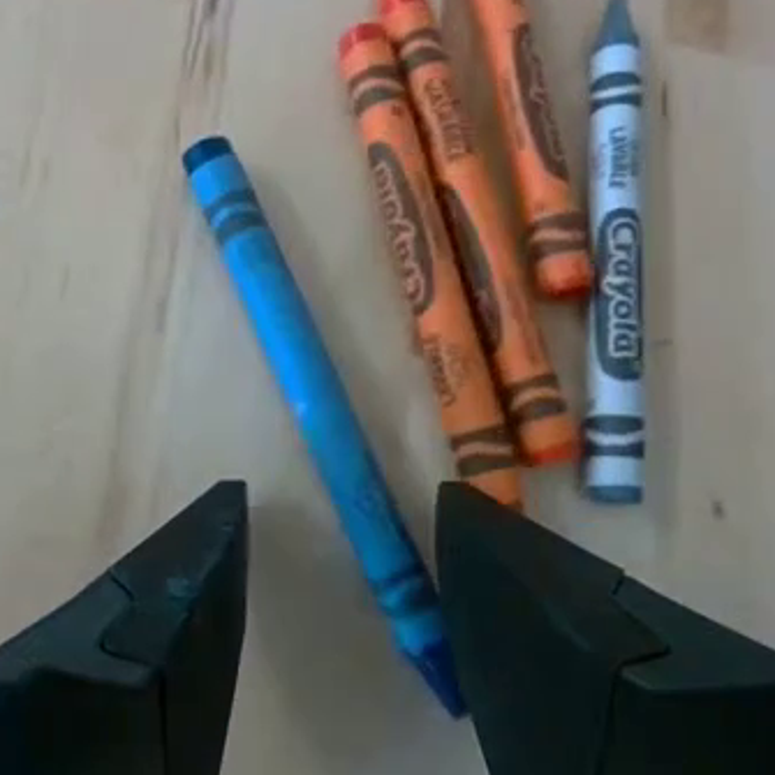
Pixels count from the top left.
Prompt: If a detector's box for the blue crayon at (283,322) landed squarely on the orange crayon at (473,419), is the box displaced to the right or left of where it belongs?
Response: right

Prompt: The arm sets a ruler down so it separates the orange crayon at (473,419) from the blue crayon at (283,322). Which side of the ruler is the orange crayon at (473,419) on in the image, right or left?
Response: right

